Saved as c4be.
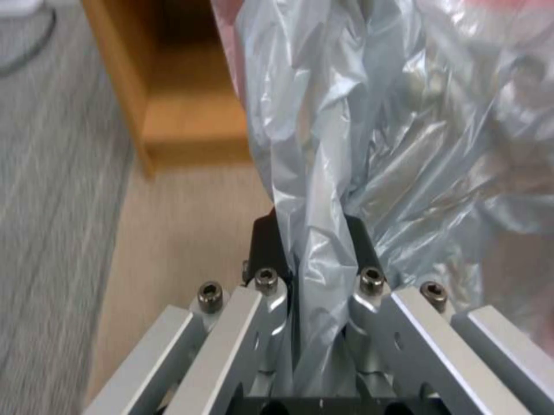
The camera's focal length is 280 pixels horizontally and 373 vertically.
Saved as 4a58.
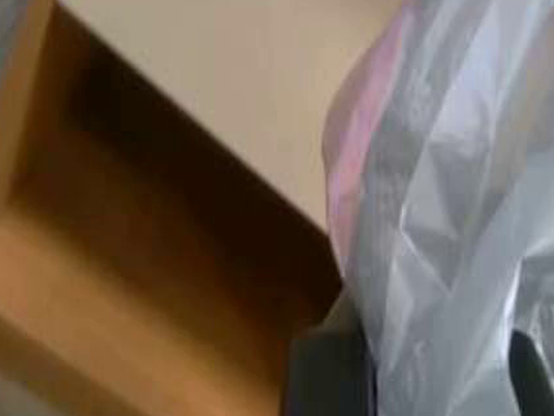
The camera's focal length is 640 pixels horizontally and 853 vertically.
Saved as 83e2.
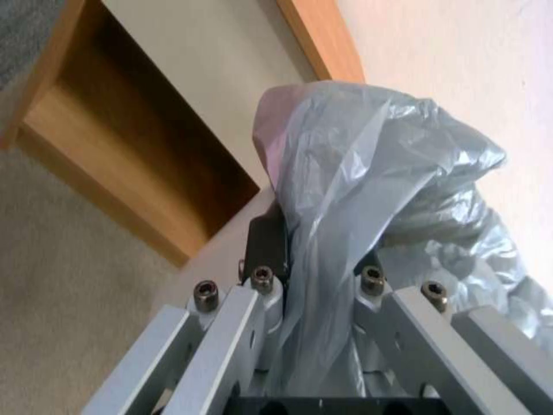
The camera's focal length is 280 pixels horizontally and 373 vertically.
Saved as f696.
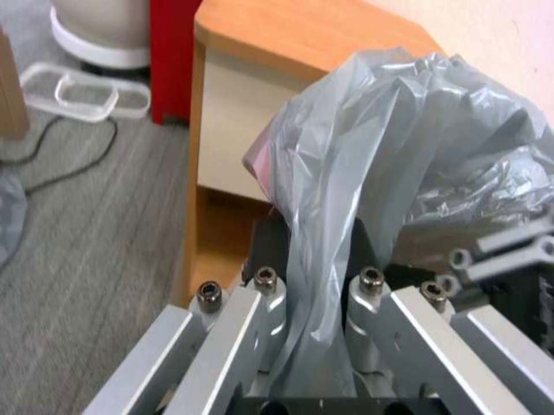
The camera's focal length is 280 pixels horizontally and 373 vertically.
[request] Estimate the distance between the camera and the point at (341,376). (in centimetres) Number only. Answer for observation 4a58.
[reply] 11.3
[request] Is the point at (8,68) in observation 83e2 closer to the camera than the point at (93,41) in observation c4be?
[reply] yes
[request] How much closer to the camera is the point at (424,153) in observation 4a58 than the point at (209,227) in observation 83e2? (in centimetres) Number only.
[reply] 50.0
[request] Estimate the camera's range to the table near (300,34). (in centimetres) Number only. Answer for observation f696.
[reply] 32.9
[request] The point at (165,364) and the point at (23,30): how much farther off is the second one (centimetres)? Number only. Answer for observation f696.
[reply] 87.5
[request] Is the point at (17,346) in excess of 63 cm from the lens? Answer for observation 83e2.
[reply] no
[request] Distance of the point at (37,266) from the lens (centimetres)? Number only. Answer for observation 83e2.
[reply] 39.9
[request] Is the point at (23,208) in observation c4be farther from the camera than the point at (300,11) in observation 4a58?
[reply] yes
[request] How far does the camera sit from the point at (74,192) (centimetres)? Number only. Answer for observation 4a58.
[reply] 57.4
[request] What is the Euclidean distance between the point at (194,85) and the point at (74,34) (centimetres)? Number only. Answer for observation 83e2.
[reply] 17.2
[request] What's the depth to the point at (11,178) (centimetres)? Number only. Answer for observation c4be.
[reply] 45.6
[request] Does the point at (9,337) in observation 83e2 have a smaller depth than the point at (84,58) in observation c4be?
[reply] yes
